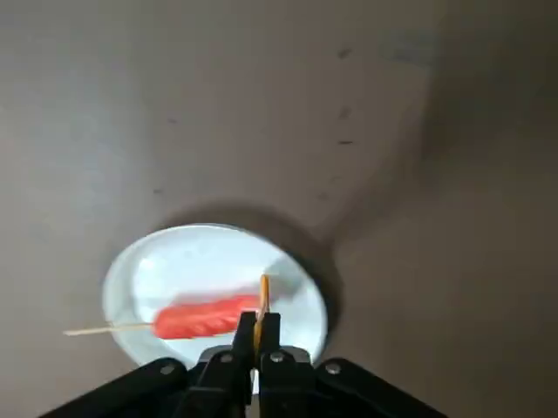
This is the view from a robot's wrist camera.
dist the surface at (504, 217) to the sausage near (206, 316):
0.237 m
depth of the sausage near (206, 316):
0.269 m
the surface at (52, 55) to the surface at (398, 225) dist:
0.266 m
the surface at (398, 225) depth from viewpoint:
0.253 m
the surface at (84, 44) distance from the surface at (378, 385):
0.251 m
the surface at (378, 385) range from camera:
0.094 m
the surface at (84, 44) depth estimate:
0.216 m
